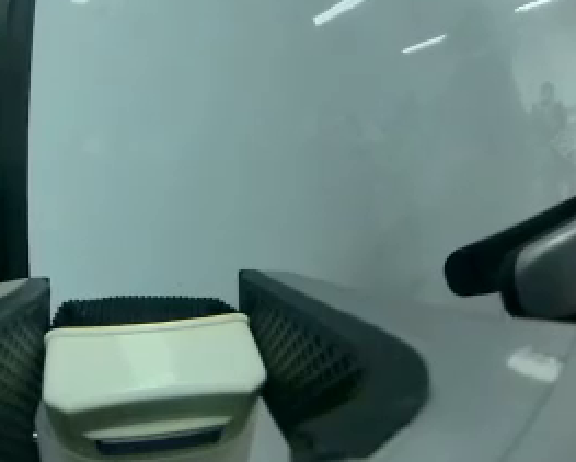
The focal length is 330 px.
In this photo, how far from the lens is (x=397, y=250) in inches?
8.55

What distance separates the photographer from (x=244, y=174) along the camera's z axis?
0.154 m

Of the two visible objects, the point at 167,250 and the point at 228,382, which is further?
the point at 167,250

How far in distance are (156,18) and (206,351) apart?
0.440 ft

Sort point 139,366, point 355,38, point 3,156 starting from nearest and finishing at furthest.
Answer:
point 139,366 < point 3,156 < point 355,38

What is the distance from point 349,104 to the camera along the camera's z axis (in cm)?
18.3

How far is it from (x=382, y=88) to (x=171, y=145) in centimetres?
13.3

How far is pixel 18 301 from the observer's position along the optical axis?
6.3 centimetres

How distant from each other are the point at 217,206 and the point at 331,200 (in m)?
0.063

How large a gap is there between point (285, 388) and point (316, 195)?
4.19 inches

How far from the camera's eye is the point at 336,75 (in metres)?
0.177

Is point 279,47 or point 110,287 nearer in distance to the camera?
point 110,287

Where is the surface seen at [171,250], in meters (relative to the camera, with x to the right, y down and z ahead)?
(-0.048, 0.010, 0.141)

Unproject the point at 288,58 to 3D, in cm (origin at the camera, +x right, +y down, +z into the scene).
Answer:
(0.5, -8.6, 15.9)

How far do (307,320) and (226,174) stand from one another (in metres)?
0.088

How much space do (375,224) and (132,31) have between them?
0.541 feet

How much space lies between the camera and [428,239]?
233 millimetres

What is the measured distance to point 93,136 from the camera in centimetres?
11.4

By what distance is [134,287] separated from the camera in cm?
13.5

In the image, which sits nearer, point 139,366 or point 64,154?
point 139,366

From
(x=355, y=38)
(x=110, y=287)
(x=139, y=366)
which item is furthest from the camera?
(x=355, y=38)

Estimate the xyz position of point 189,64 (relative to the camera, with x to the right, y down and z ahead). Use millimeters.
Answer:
(-40, -74, 131)

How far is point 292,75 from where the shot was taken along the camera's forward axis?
0.162 meters
